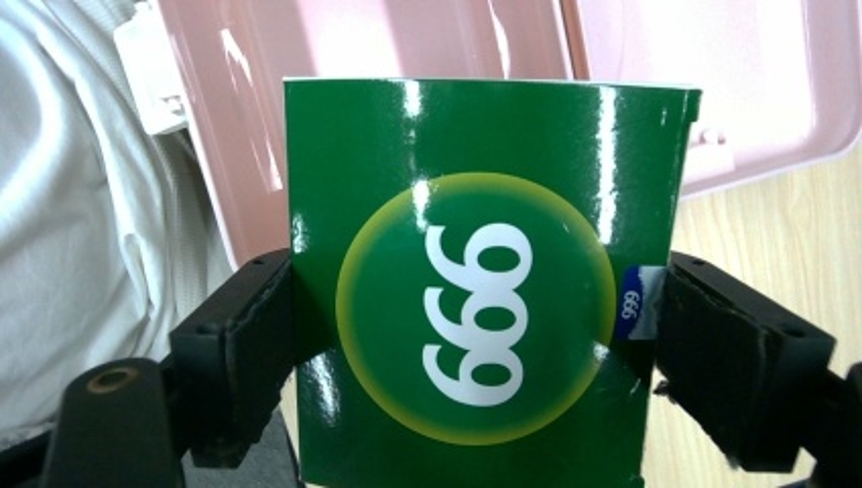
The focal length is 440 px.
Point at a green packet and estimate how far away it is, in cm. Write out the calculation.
Position in the image: (482, 192)
Endpoints: (293, 283), (641, 283)
Apparent size = 641 - 293 = 348 px
Physical size ≈ 6.6 cm
Depth = focal length · physical size / apparent size = 440 · 6.6 / 348 = 8.3 cm
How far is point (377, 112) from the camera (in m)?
0.078
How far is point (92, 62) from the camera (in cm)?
30.5
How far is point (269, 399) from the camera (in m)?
0.078
